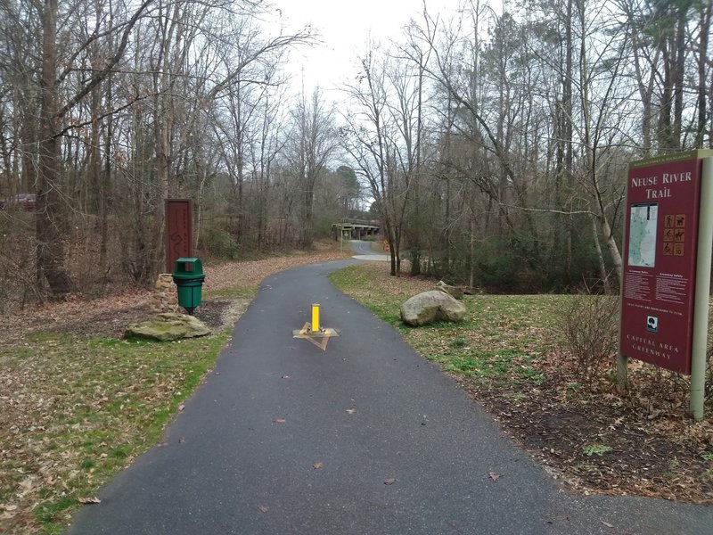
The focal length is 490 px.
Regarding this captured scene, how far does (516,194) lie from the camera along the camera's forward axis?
21.0 m

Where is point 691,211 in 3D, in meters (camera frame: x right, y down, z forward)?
(3.06, -0.51, 4.44)

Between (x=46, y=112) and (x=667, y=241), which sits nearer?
(x=667, y=241)

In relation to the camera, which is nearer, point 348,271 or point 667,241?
point 667,241

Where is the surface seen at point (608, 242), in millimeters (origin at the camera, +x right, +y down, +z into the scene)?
(4448, -449, 8570)

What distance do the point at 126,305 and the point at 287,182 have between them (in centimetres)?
3788

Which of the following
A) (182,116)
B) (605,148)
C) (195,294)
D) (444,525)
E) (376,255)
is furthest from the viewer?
(376,255)

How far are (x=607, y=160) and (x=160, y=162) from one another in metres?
14.8

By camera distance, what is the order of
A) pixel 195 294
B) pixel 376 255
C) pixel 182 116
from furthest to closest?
pixel 376 255 → pixel 182 116 → pixel 195 294

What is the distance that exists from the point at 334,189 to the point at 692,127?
5504 centimetres

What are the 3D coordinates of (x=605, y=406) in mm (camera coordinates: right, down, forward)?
(2670, 1485, 5199)

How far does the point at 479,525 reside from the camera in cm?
323

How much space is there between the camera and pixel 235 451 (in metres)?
4.44

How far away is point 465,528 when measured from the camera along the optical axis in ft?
10.5

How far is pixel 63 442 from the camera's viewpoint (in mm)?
4652

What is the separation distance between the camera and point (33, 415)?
5.35m

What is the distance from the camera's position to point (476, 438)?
4.70 metres

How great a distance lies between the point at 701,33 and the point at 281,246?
124 feet

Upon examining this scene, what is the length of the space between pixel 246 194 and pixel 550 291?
2938 centimetres

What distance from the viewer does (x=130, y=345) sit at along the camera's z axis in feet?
29.1

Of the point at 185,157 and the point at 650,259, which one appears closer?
the point at 650,259

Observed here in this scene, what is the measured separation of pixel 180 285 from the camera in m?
11.5

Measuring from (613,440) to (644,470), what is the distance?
528mm
